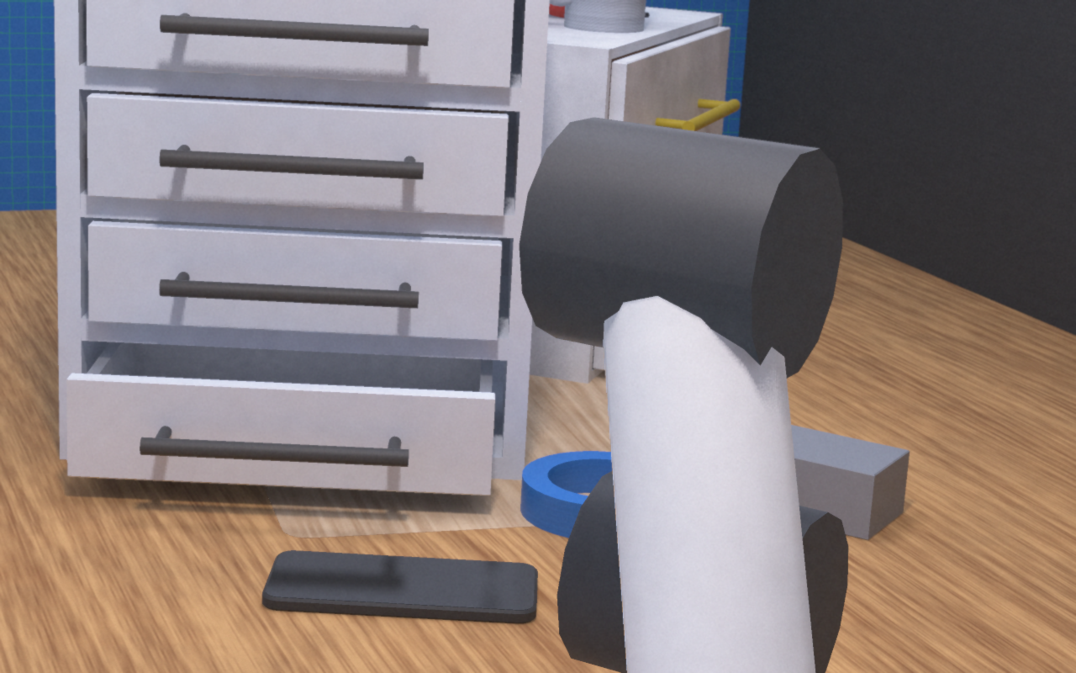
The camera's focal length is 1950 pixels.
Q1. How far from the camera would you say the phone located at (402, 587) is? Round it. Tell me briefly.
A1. The depth is 4 feet.

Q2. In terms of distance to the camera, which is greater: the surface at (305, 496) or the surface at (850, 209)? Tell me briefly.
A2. Looks like the surface at (850, 209).

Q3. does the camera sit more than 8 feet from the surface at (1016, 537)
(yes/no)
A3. No.

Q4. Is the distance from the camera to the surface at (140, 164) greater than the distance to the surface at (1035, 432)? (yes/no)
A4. No.

